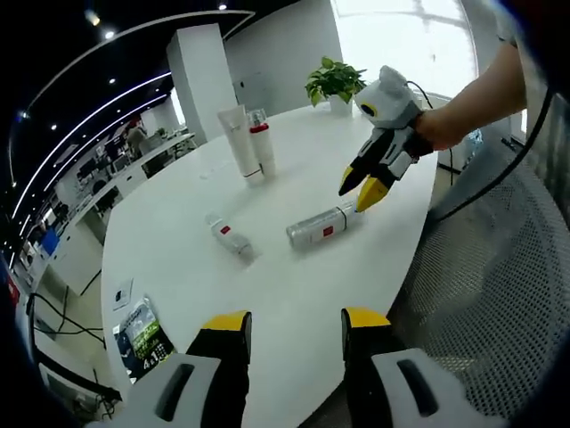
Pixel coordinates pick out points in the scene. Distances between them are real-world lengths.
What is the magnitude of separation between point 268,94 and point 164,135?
9.182 feet

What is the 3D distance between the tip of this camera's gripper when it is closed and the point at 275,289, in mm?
100

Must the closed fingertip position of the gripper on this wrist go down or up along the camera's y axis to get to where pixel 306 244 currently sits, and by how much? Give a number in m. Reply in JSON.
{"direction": "up", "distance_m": 0.023}

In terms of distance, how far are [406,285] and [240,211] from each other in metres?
0.306

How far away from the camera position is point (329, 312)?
185 millimetres

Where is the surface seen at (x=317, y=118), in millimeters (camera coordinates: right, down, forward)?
(133, -590, 916)

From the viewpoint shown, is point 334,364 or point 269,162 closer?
point 334,364

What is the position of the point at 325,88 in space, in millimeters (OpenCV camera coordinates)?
(185, -783, 865)

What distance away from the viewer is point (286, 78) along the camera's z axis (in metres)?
2.217

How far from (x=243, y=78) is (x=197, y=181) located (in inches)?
127.57

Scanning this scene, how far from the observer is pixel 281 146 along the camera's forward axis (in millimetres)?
603

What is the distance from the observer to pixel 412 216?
0.860ft

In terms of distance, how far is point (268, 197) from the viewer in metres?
0.373

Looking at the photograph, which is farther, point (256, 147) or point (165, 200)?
point (165, 200)

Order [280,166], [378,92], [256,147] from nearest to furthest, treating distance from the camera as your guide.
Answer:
[378,92] → [256,147] → [280,166]

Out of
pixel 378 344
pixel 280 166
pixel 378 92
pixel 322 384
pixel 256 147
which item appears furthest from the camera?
pixel 280 166

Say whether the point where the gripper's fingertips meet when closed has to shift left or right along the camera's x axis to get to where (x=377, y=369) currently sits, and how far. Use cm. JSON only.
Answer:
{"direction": "right", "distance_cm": 3.3}

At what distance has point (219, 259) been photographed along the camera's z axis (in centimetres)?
27.1

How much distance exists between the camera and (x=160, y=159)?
2425 millimetres

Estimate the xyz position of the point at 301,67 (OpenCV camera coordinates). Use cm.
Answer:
(11.4, -224.5, 198.2)

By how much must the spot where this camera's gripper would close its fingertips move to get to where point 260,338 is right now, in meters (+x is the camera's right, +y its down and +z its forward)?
(-0.033, 0.072, 0.050)

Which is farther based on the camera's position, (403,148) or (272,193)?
(272,193)

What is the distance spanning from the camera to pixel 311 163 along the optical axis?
458 mm

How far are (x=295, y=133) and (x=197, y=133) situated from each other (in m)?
2.325

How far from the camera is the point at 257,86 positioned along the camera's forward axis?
2.533 m

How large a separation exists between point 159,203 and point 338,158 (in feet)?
1.828

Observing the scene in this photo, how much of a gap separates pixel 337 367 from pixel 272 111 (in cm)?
338.4
